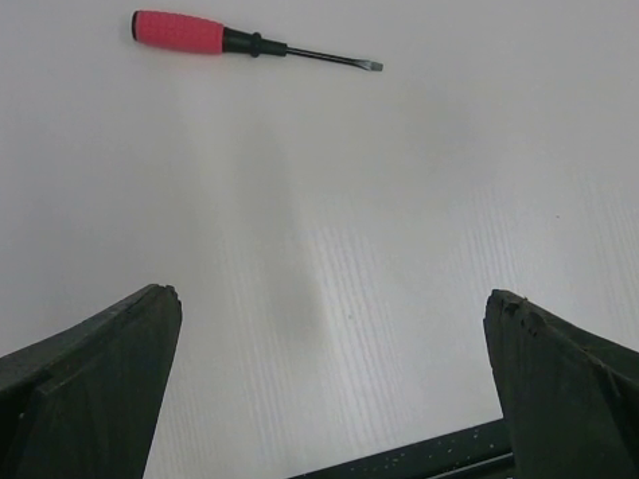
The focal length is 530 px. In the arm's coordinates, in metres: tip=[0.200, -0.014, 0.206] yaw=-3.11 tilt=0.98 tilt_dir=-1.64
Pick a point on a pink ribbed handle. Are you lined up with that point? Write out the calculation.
Pink ribbed handle: pixel (171, 31)
Going straight down, the gripper lands at: (290, 290)
Offset right in the image ≈ -0.076 m
Offset up in the image ≈ 0.159 m
Image right, in the arm's axes = (cos(yaw), sin(yaw)) = (cos(-3.11), sin(-3.11)) = (-1.000, -0.032)
Image up, in the arm's axes = (-sin(yaw), cos(yaw)) = (0.032, -1.000)
Move = offset right × image right + offset up × image up = -0.076 × (-1.000, -0.032) + 0.159 × (0.032, -1.000) = (0.081, -0.157) m
New position = tip + move = (0.200, -0.014) + (0.081, -0.157) = (0.281, -0.171) m
Length of the move = √(0.081² + (-0.157)²) = 0.177 m
Lined up (within 0.02 m)? 0.177 ≥ 0.02, so no
